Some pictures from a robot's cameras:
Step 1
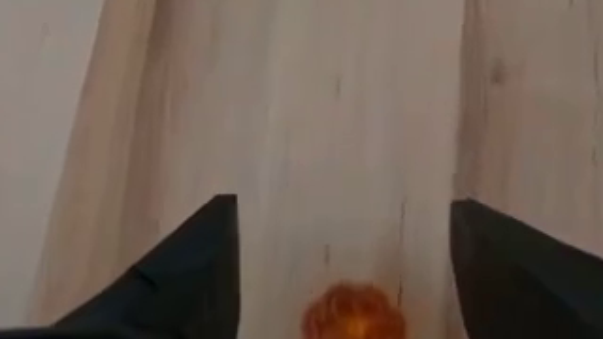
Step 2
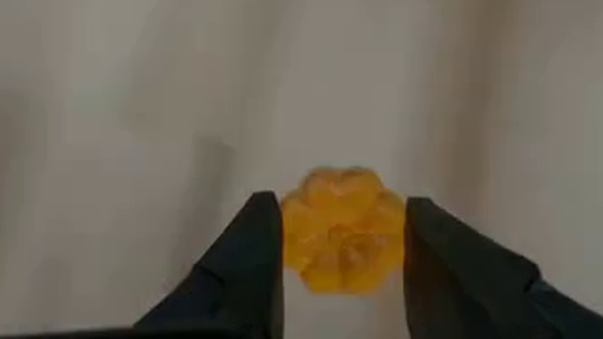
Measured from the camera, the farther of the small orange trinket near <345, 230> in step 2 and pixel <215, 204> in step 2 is pixel <215, 204> in step 2.
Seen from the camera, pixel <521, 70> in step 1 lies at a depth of 15.1cm.
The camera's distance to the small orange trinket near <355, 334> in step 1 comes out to 13.6cm.
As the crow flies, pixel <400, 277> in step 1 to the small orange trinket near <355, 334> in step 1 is 1.7cm.
